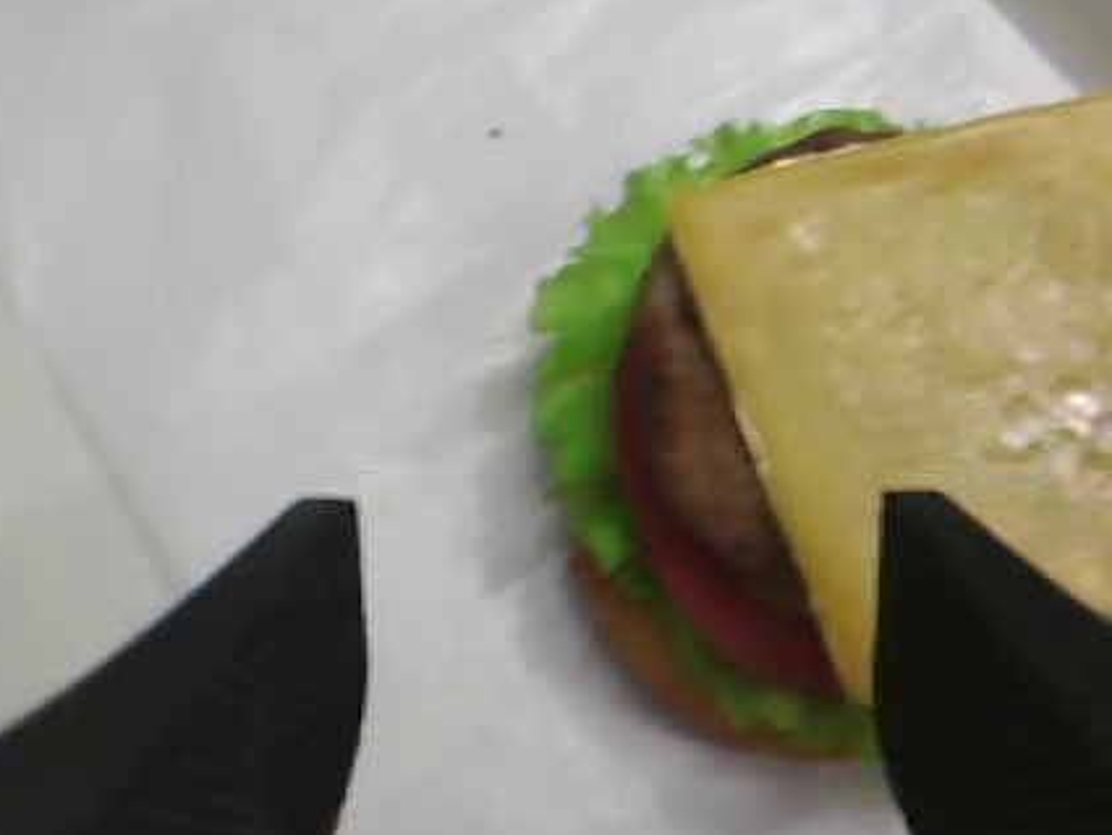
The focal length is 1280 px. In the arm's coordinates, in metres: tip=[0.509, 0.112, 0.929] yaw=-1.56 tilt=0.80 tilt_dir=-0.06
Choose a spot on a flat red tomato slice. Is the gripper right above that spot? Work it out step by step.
Flat red tomato slice: pixel (689, 571)
Where the gripper would land: (570, 710)
Error right in the picture ≈ 0.017 m
Error up in the picture ≈ 0.017 m
Picture right, in the arm's axes = (cos(yaw), sin(yaw)) = (cos(-1.56), sin(-1.56)) = (0.011, -1.000)
Picture up, in the arm's axes = (-sin(yaw), cos(yaw)) = (1.000, 0.011)
Move = error right * picture right + error up * picture up = 0.017 * (0.011, -1.000) + 0.017 * (1.000, 0.011) = (0.017, -0.017) m
Target = tip + move = (0.509, 0.112) + (0.017, -0.017) = (0.526, 0.095) m
Length of the move = sqrt(0.017^2 + (-0.017)^2) = 0.024 m
Lined up (within 0.02 m)? 0.024 >= 0.02, so no
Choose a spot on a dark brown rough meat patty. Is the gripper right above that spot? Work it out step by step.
Dark brown rough meat patty: pixel (697, 430)
Where the gripper would land: (570, 710)
Error right in the picture ≈ 0.017 m
Error up in the picture ≈ 0.035 m
Picture right, in the arm's axes = (cos(yaw), sin(yaw)) = (cos(-1.56), sin(-1.56)) = (0.011, -1.000)
Picture up, in the arm's axes = (-sin(yaw), cos(yaw)) = (1.000, 0.011)
Move = error right * picture right + error up * picture up = 0.017 * (0.011, -1.000) + 0.035 * (1.000, 0.011) = (0.035, -0.017) m
Target = tip + move = (0.509, 0.112) + (0.035, -0.017) = (0.544, 0.095) m
Length of the move = sqrt(0.035^2 + (-0.017)^2) = 0.039 m
Lined up (within 0.02 m)? 0.039 >= 0.02, so no
